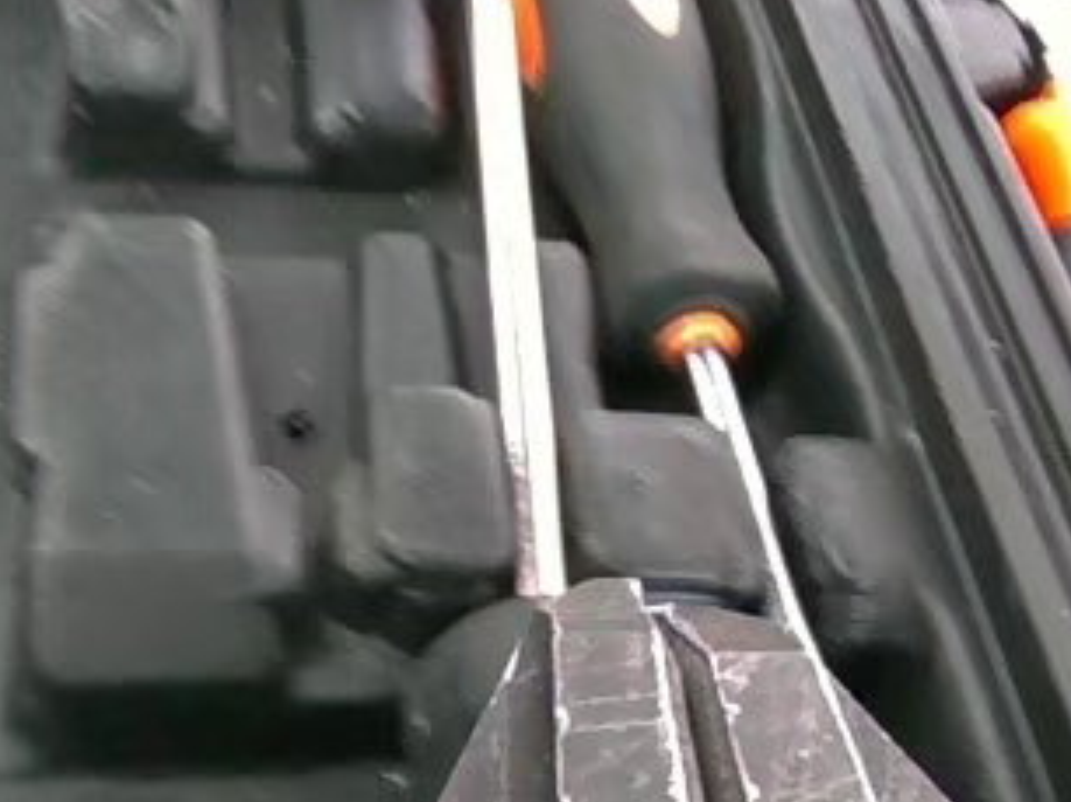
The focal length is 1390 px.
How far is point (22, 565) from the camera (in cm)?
12.0
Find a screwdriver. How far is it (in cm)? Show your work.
Location: (617, 36)
Edge pixels: (592, 266), (740, 223)
Size in pixels = √((740 − 592)² + (266 − 223)²) = 154 px
True size ≈ 1.8 cm
Depth = focal length × true size ÷ size in pixels = 1390 × 1.8 ÷ 154 = 16.2 cm
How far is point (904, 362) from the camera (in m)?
0.147
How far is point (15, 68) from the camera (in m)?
0.167
